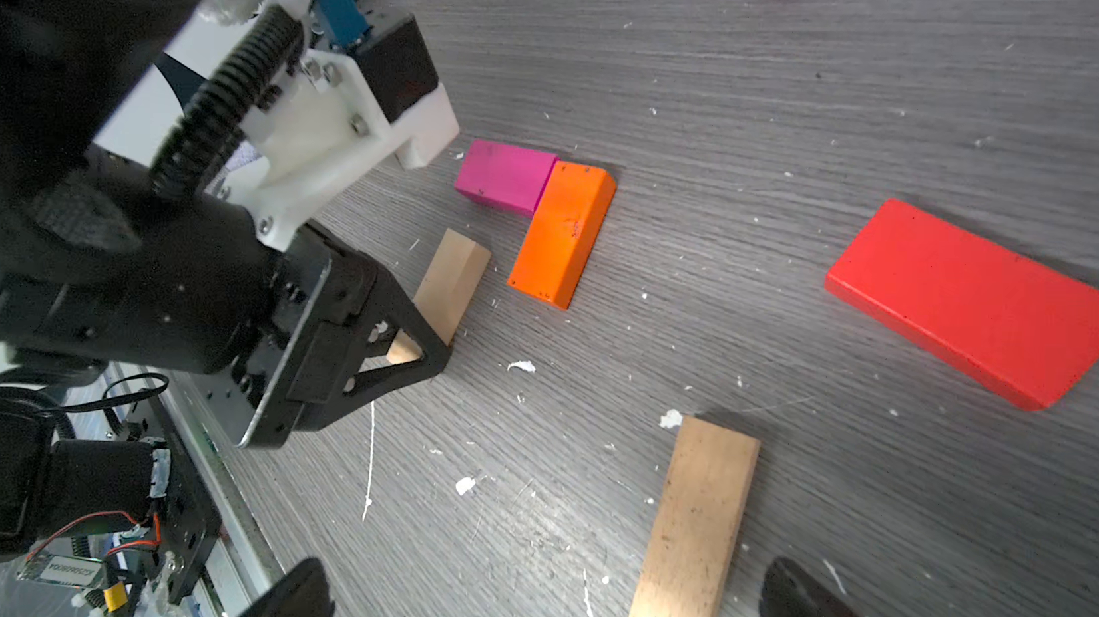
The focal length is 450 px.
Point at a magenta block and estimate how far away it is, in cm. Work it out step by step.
Position in the image: (503, 177)
Endpoints: (494, 207), (514, 146)
Apparent size = √((514 - 494)² + (207 - 146)²) = 64 px
Actual size ≈ 3.1 cm
Depth = focal length · actual size / apparent size = 450 · 3.1 / 64 = 21.8 cm
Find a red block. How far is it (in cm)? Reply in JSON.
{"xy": [1013, 322], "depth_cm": 11.8}
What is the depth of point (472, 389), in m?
0.226
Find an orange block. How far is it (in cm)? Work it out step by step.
Position in the image: (578, 194)
Endpoints: (536, 297), (589, 166)
Apparent size = √((589 - 536)² + (297 - 166)²) = 141 px
Actual size ≈ 6.0 cm
Depth = focal length · actual size / apparent size = 450 · 6.0 / 141 = 19.1 cm
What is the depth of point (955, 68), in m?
0.149
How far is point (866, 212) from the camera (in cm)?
15.4
